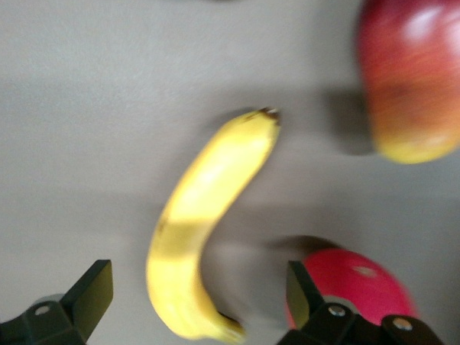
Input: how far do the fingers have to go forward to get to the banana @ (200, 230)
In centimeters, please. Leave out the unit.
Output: 3.6
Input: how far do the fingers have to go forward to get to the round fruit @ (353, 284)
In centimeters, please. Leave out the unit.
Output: 1.3
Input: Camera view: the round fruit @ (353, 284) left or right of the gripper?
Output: right
